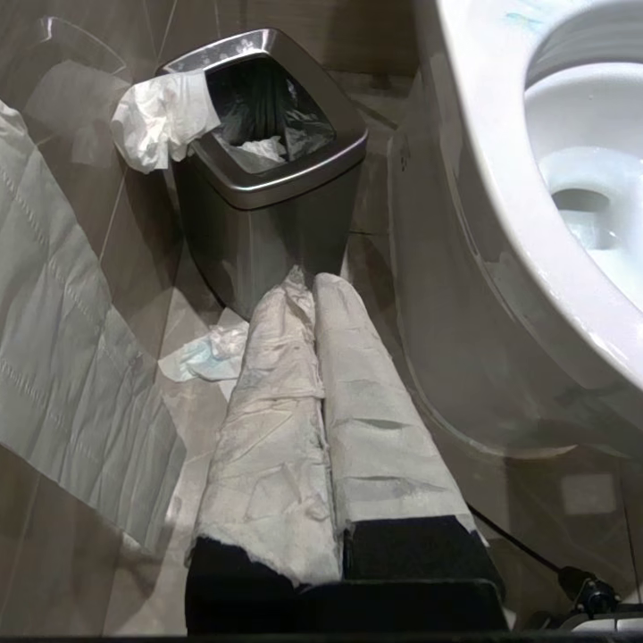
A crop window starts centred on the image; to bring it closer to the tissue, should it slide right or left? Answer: Left
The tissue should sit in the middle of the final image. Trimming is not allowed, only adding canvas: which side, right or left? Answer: Left
